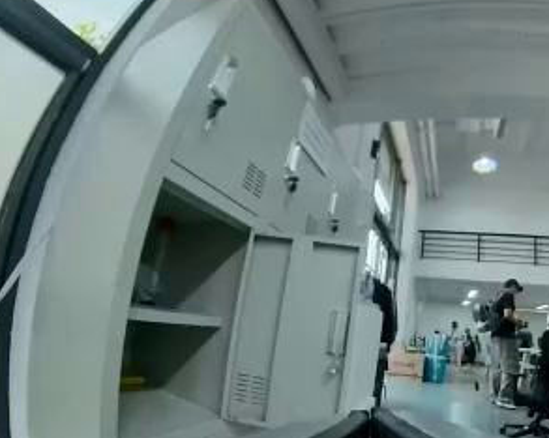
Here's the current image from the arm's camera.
Which is nearer to us in this shot, the spot at 512,100 or the spot at 456,356?

spot at 512,100

Which is at a greater distance from the camera, the spot at 476,98 or the spot at 128,418?

spot at 476,98

Which is farther away in this picture, the spot at 542,161 or the spot at 233,25?

spot at 542,161

Give the depth of the spot at 111,422 relative to the camera. Give it in feet. Leave out the unit.

1.1

How far apart, point to point, are the spot at 542,161 and the spot at 128,418? Give it in feet. Leave out the unit.

22.2

I'm wondering how far the spot at 476,98 is from the spot at 233,25. Give it in feet. Leave out the unit.

5.4

Between the spot at 512,100 and the spot at 111,422, how far is it? Give it in feet. Leave out the unit.

7.4

